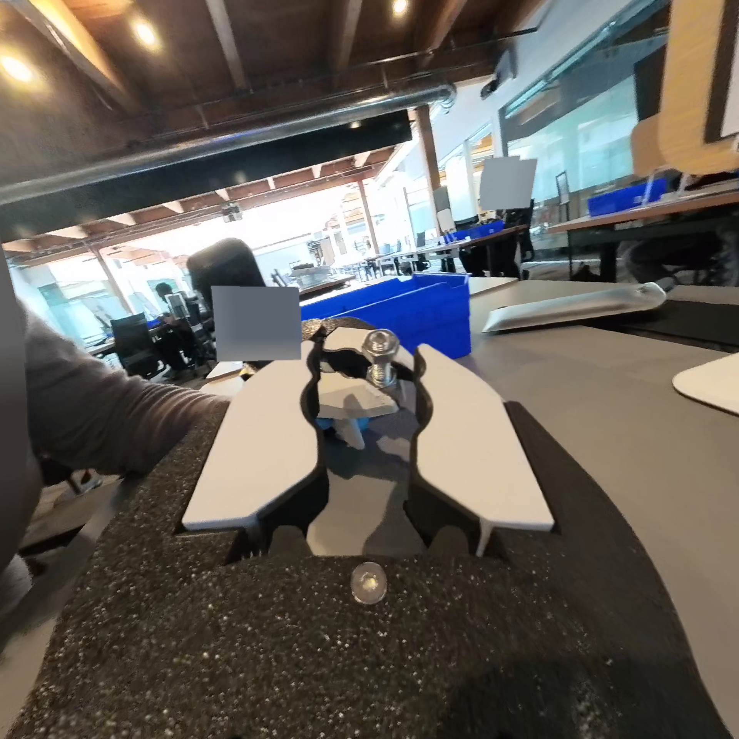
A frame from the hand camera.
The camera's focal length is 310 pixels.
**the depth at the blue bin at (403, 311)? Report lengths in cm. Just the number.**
36.8

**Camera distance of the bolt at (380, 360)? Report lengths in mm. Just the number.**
147

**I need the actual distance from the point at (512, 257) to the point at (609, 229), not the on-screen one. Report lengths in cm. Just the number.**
161.0

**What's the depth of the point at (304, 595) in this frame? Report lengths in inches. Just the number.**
1.8

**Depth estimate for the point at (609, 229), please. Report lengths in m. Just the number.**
1.724

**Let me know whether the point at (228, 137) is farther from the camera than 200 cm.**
Yes.

